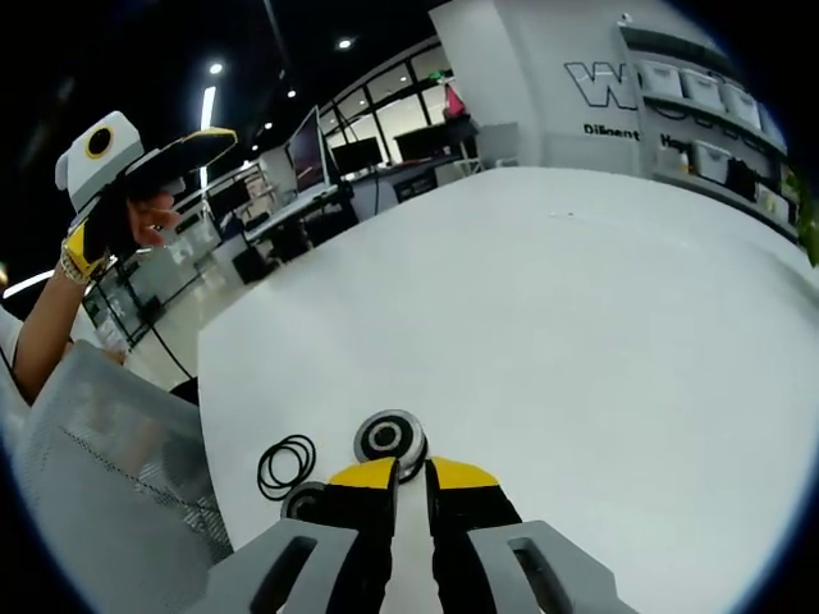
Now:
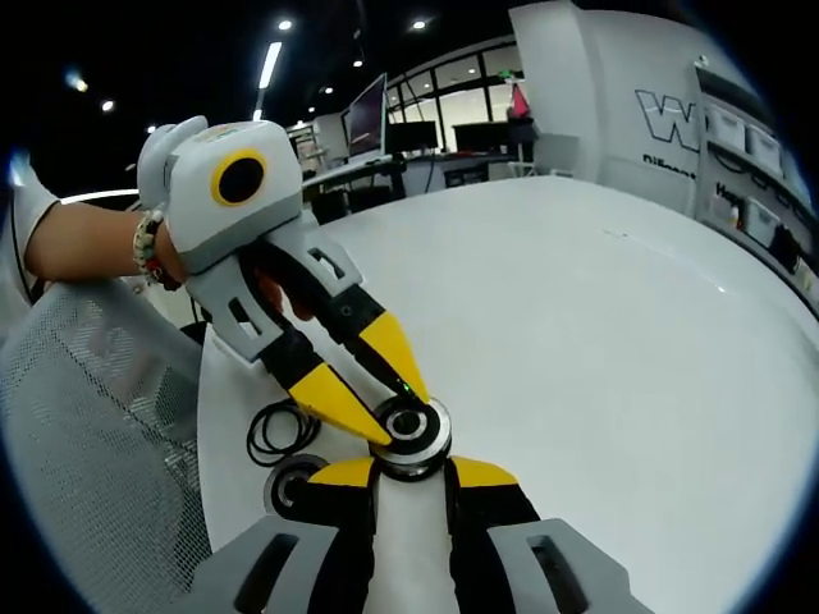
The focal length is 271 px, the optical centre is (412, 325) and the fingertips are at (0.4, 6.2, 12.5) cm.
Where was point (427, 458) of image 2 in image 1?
[410, 461]
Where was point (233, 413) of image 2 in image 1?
[240, 461]
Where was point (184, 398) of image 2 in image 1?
[191, 457]
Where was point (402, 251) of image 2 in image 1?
[362, 279]
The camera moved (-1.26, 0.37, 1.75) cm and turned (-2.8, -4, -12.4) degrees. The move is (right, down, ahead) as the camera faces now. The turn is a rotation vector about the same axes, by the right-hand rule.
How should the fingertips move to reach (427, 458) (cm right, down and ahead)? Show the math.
Match in image 1: (410, 461)
Lens distortion: too large to triangulate
Estimated depth ~ 11.0 cm
Right of the camera ~ 0.7 cm
Down from the camera ~ 5.9 cm
From the fingertips = (right, down, depth) - fingertips = (0.7, 5.9, 11.0) - (0.4, 6.2, 12.5) = (0.3, -0.3, -1.5) cm
Is that point where the fingertips would close? yes
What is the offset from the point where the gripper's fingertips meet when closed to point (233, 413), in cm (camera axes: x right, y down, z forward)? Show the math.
Match in image 1: (240, 461)
Lens distortion: too large to triangulate
Estimated depth ~ 16.2 cm
Right of the camera ~ -13.3 cm
Down from the camera ~ 6.6 cm
From the fingertips = (right, down, depth) - fingertips = (-13.3, 6.6, 16.2) - (0.4, 6.2, 12.5) = (-13.7, 0.4, 3.7) cm
Is that point where the fingertips would close? no
